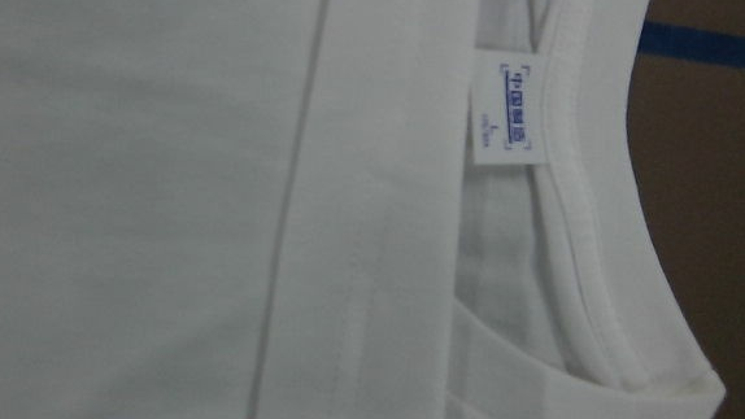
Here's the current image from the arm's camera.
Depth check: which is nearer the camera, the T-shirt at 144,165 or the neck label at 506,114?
T-shirt
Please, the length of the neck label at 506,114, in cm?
3.0
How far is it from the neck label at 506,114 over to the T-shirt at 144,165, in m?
0.091
